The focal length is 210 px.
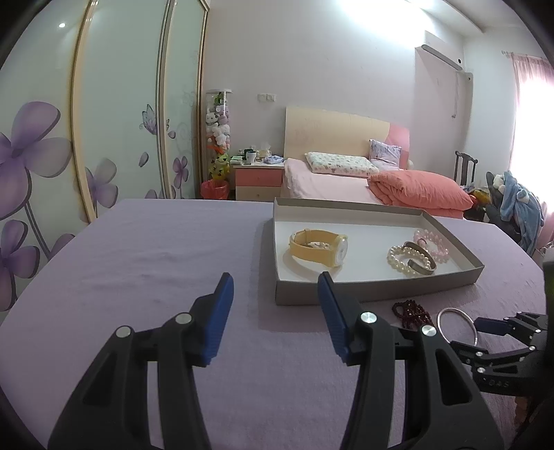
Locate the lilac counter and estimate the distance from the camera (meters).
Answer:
[138, 260], 0.247 meters

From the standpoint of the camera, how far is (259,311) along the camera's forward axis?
0.199 metres

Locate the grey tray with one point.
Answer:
(377, 289)

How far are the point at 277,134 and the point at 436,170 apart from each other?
2195 millimetres

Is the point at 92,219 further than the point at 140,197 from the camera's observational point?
No

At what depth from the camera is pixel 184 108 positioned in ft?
4.908

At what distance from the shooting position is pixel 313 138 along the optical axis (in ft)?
6.610

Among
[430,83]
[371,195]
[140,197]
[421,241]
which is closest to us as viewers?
[421,241]

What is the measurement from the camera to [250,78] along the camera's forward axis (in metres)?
1.751

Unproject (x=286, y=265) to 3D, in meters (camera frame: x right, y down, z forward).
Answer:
(0.013, 0.049, 0.261)

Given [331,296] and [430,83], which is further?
[430,83]

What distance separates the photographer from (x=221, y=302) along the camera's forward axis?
0.301 ft

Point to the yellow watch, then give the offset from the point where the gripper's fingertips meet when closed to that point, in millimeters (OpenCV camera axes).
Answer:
(320, 248), offset (53, -8, 122)

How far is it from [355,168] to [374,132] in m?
0.683

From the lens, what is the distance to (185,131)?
1603 millimetres

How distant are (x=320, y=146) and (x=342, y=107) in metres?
0.522

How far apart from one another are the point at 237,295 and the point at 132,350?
0.538 feet

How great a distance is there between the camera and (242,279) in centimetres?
23.7

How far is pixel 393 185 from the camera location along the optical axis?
1.179 metres

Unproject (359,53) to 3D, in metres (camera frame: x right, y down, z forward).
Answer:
(0.900, -1.861, 1.603)
